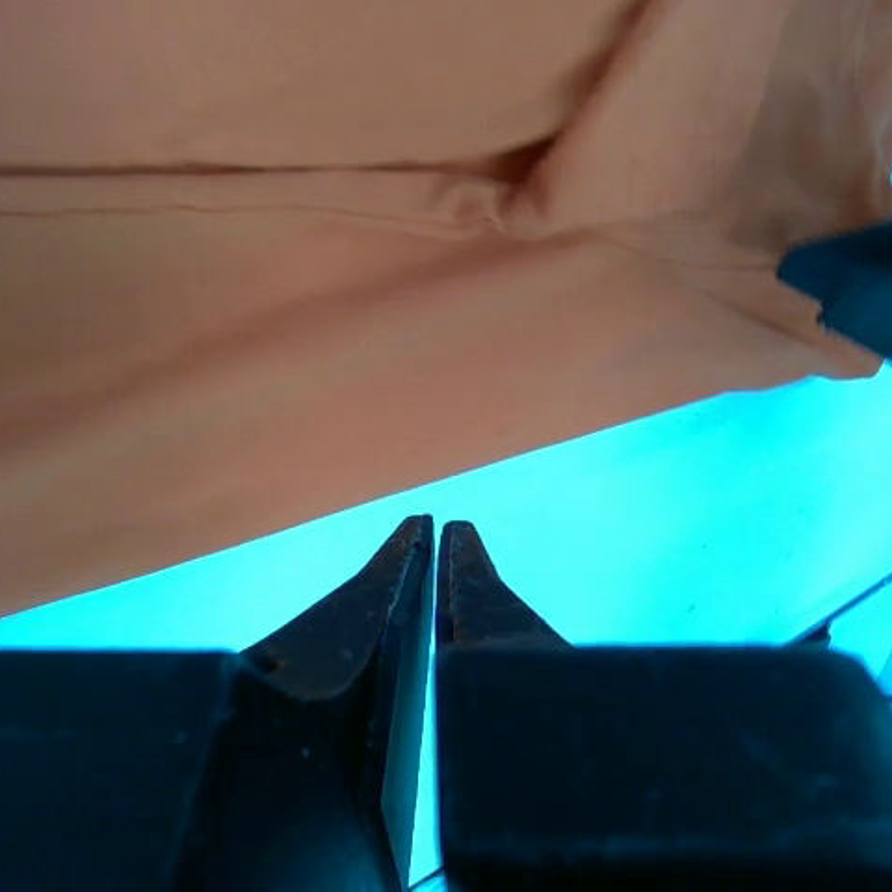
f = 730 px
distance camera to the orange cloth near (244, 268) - 184 mm
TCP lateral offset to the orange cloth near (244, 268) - left by 50 mm
